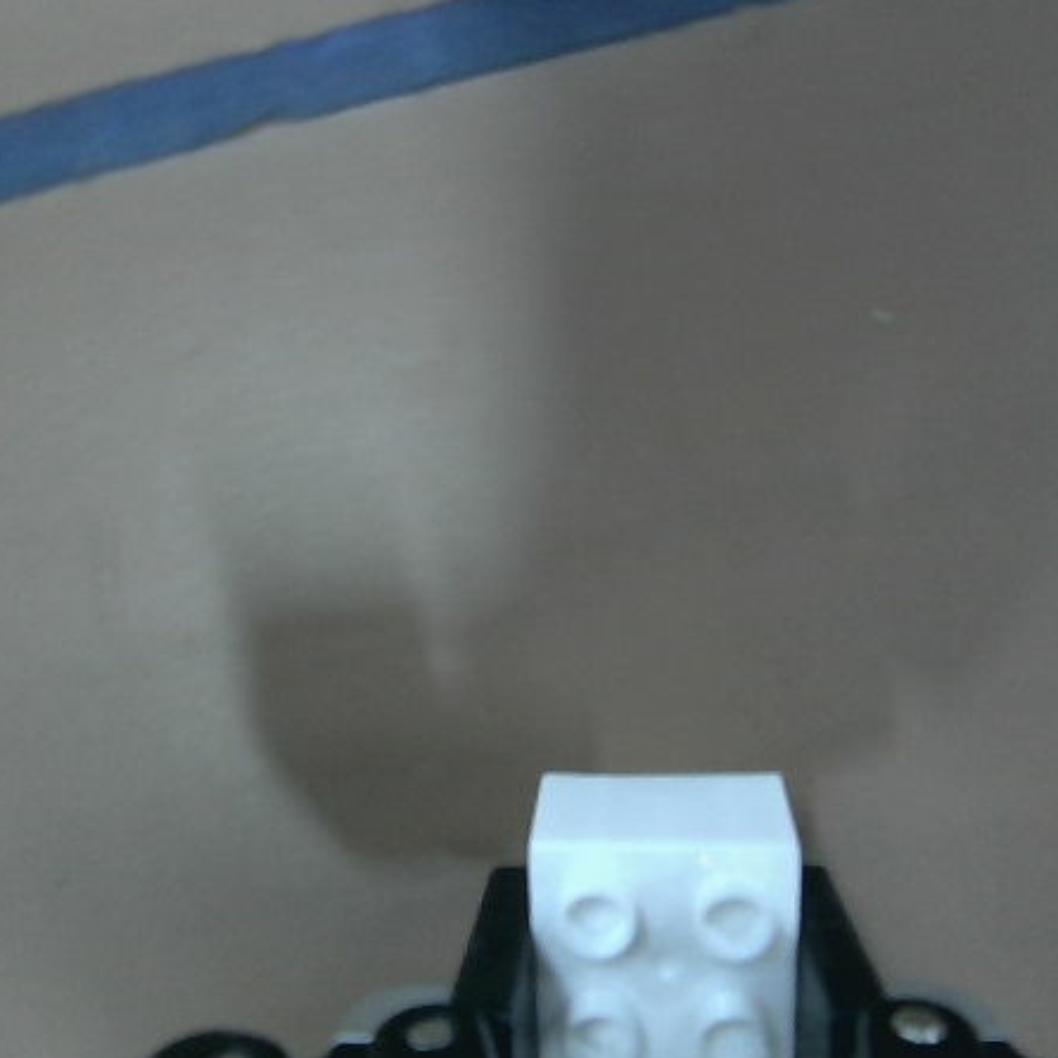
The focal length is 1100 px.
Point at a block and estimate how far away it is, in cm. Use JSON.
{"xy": [660, 876], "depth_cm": 13.3}
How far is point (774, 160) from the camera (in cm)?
15.6
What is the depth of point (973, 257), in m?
0.160
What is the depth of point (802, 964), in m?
0.135
